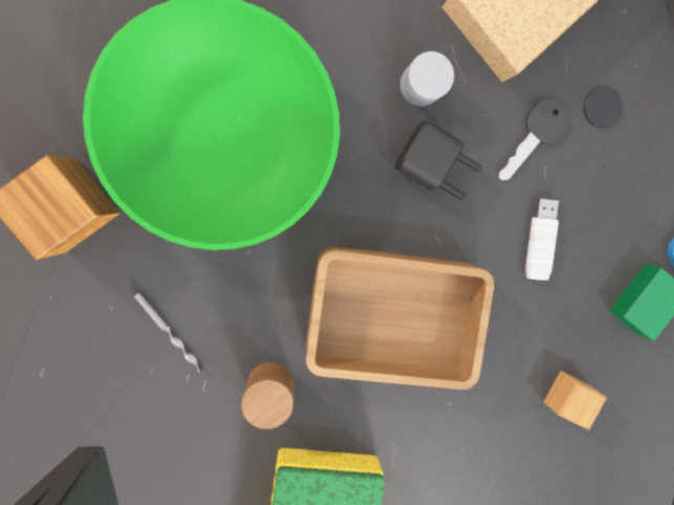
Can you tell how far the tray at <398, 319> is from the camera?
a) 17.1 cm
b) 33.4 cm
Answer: b
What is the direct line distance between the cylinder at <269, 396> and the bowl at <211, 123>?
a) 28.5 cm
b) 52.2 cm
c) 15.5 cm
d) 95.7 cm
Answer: c
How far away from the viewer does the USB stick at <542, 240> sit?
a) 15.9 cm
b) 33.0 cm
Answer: b
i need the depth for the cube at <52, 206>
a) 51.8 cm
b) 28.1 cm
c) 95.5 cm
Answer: b
